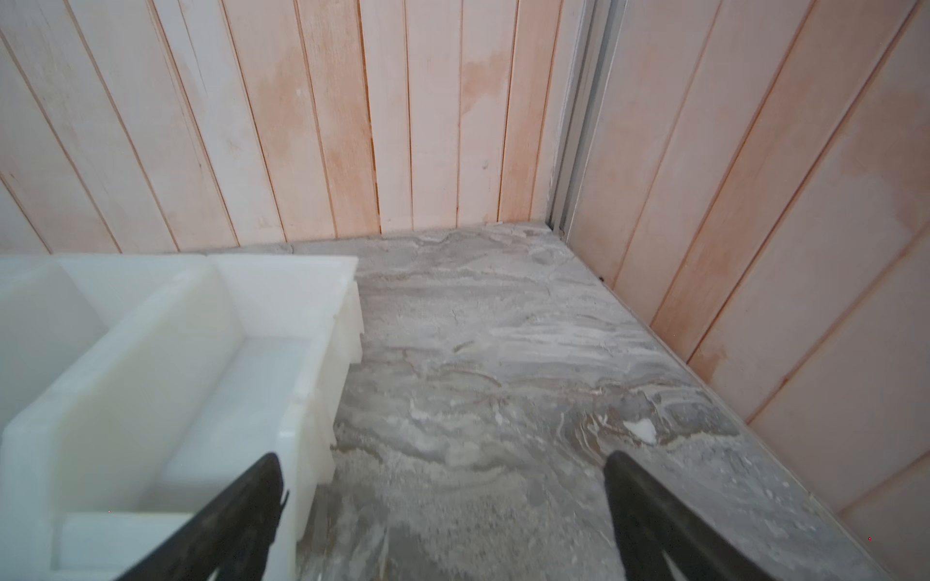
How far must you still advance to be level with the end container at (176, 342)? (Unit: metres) Ignoring sideways offset, the end container at (176, 342) is ahead of the fingertips along the approach axis by 0.113 m.
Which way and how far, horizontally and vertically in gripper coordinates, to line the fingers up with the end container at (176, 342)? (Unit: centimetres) The alignment correction needed for the end container at (176, 342) in the end effector's frame is 17.1 cm left and 3.9 cm down.
